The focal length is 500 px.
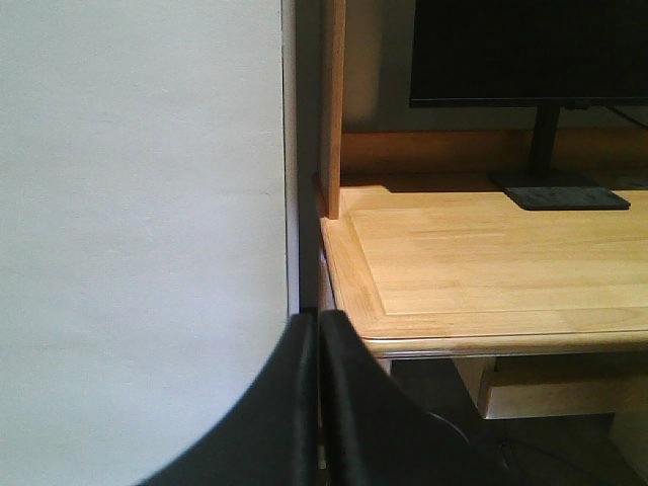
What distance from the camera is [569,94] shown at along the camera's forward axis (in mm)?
819

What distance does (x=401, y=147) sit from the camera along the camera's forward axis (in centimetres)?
95.3

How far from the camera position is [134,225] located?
2.454ft

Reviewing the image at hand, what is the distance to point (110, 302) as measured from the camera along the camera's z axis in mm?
797

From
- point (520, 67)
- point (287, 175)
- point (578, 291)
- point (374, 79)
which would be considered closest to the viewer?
point (578, 291)

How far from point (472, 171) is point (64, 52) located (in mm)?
720

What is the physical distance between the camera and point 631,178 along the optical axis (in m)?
0.947

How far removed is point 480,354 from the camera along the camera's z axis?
496 millimetres

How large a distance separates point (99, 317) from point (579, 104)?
85.1 centimetres

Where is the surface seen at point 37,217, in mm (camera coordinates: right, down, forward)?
(-400, -6, 735)

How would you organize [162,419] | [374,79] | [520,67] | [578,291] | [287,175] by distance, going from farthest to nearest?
[374,79] → [162,419] → [520,67] → [287,175] → [578,291]

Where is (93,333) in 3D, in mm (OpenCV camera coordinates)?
(-356, 183, 818)

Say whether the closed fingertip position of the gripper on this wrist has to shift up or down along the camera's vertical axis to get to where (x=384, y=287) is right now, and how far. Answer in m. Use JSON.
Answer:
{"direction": "down", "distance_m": 0.046}

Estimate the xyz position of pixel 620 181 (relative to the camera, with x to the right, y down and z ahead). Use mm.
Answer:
(561, -72, 928)

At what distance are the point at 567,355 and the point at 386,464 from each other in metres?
0.554

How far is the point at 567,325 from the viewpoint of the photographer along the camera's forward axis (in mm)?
511

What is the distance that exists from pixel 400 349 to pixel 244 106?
0.389 metres

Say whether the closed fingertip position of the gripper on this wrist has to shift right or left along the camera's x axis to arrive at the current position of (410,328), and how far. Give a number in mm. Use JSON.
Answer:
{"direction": "right", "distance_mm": 97}

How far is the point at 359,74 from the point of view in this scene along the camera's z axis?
0.979m

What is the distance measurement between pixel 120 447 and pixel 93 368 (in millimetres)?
181

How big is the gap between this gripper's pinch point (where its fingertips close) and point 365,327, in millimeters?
393

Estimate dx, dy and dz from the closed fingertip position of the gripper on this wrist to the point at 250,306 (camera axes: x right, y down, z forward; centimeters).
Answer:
(-10.2, 10.9, 69.4)

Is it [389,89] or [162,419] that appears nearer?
[162,419]

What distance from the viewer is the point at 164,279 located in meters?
0.787

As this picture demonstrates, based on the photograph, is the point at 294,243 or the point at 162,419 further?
the point at 162,419

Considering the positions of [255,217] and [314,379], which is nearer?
[314,379]

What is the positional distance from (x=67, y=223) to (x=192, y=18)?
0.348m
